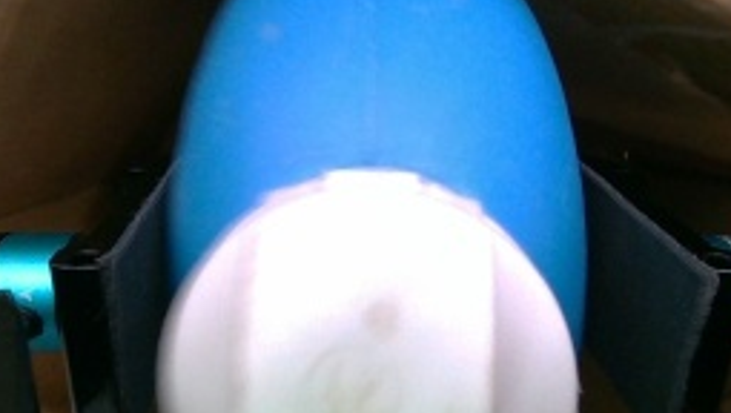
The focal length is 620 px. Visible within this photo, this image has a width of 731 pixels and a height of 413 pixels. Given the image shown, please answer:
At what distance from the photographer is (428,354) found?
60 mm

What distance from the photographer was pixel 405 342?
6.0 centimetres

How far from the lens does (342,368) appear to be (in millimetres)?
59

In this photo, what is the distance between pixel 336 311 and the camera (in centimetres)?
6.0

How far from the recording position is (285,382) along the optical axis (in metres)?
0.06

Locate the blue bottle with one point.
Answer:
(385, 110)
